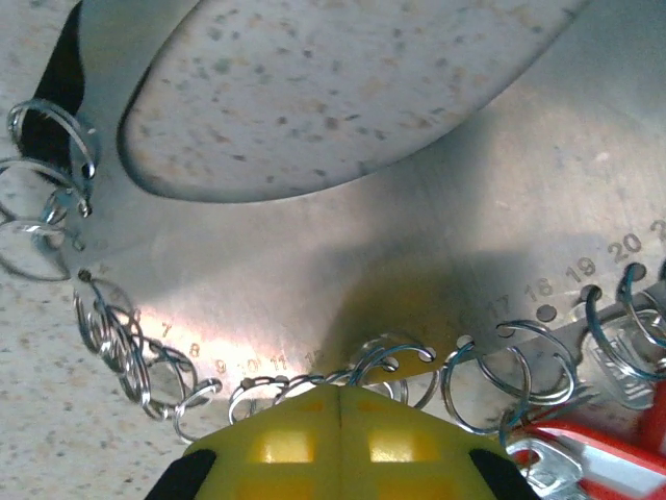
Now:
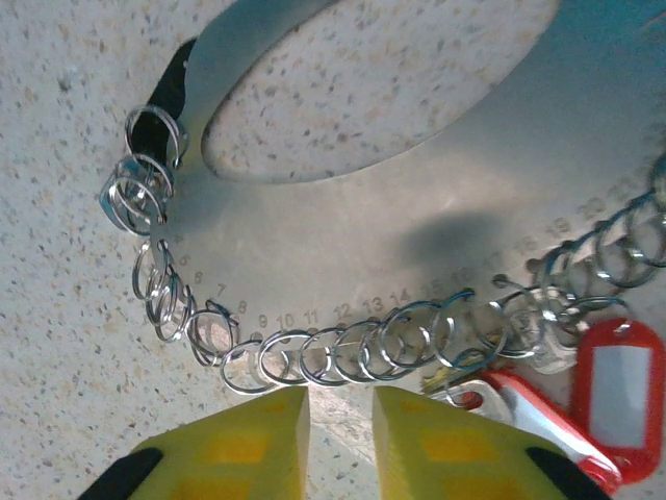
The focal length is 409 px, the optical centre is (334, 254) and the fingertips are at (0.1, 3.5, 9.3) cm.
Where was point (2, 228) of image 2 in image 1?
out of view
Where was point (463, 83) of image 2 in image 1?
[495, 30]
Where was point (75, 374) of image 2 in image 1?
[47, 435]
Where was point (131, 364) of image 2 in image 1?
[112, 418]
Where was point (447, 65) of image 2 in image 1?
[471, 4]
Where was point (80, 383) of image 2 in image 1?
[57, 444]
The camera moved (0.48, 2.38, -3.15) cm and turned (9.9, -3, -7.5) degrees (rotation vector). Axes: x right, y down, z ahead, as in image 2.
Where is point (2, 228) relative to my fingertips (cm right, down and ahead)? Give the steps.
In image 1: out of view, so can't triangulate
Depth by eye ≈ 16.6 cm
Right of the camera ≈ -13.7 cm
Down from the camera ≈ -1.1 cm
From the fingertips = (right, down, depth) - fingertips = (-13.7, -1.1, 16.6) - (0.1, 3.5, 9.3) = (-13.8, -4.6, 7.3) cm
Between the fingers? no
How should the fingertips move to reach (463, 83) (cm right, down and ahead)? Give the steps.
In image 1: (495, 30)
Lens distortion: small
Without the rotation = (495, 30) rotated by (-9.9, 3, 7.5) degrees = (530, 133)
Shift in x = 530 - 463 = 67 px
Pixels from centre = 530 - 334 = 196 px
Depth = (focal length * move right - pixels from centre * move ahead) / shift = (409 * 0.48 - 196 * (-3.15)) / 67 = (196.32 - (-617.4)) / 67 = 813.72 / 67 = 12.1 cm
Right of the camera = (x - centre x) * depth / focal length = (463 - 334) * 12.1 / 409 = 3.8 cm
Down from the camera = (y - centre y) * depth / focal length = (83 - 254) * 12.1 / 409 = -5.1 cm
From the fingertips = (right, down, depth) - fingertips = (3.8, -5.1, 12.1) - (0.1, 3.5, 9.3) = (3.7, -8.6, 2.8) cm
Between the fingers? no
